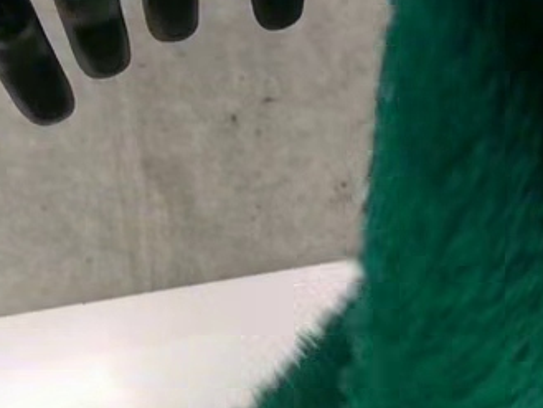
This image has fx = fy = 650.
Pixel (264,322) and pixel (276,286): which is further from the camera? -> Pixel (276,286)
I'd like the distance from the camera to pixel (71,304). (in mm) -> 573mm
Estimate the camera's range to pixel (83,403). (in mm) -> 348mm
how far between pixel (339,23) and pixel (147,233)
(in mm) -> 280mm
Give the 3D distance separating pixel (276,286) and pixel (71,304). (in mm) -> 182mm
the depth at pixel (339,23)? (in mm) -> 657mm
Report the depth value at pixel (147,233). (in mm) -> 597mm
